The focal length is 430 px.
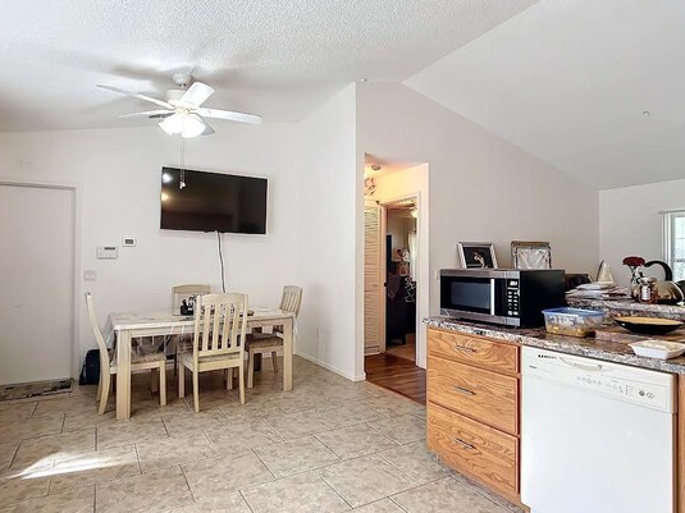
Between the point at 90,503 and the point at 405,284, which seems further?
the point at 405,284

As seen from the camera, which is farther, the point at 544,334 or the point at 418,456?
the point at 418,456

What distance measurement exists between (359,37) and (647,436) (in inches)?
119

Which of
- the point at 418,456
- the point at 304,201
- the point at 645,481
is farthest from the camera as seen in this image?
the point at 304,201

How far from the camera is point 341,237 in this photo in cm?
464

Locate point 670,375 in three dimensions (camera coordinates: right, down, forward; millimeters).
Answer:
(1152, 418, 1518)

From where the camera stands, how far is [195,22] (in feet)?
8.44

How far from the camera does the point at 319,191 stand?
202 inches

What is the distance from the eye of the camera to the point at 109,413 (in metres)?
3.38

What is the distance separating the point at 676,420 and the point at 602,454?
0.32m

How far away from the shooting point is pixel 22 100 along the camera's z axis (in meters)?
3.31

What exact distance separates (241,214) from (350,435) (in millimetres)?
3057

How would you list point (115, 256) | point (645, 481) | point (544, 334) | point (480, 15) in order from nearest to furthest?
point (645, 481) → point (544, 334) → point (480, 15) → point (115, 256)

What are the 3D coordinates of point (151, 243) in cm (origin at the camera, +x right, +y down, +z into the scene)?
(-215, -15, 476)

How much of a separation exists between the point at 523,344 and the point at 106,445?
8.77 feet

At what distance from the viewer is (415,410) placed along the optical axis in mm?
3529

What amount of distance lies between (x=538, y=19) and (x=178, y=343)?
162 inches

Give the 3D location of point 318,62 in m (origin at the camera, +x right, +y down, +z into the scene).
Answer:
(-0.21, -1.66, 3.61)

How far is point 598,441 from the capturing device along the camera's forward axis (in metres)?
1.71

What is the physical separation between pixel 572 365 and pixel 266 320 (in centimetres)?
273

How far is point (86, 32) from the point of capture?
2466mm

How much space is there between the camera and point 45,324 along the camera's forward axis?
14.1 feet

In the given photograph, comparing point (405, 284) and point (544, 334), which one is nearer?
point (544, 334)
